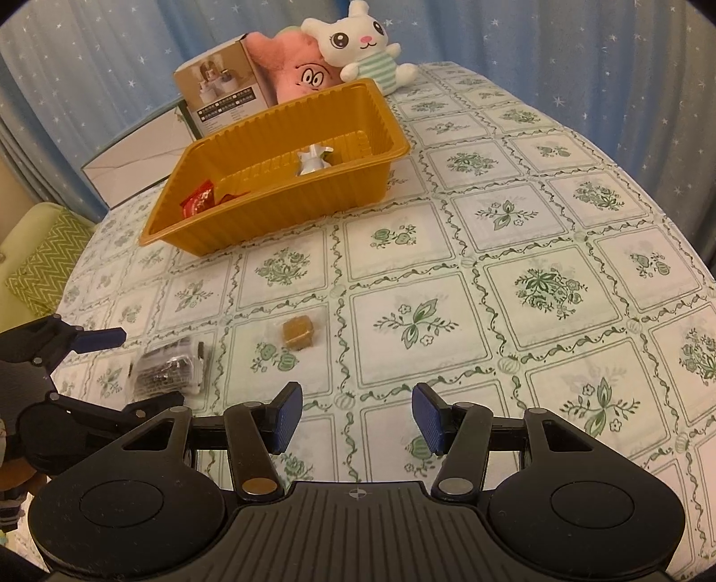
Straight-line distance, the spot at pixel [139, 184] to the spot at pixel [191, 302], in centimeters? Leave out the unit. 42.6
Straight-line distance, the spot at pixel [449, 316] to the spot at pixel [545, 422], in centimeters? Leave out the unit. 14.1
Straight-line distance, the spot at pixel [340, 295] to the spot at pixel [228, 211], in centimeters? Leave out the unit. 13.0
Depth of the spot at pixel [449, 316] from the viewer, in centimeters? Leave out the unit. 21.5
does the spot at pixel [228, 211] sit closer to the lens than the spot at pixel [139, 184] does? Yes
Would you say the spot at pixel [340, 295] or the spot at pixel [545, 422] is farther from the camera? spot at pixel [340, 295]
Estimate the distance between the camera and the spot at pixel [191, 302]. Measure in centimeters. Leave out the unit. 29.6
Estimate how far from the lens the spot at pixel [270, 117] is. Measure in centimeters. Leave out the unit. 37.0
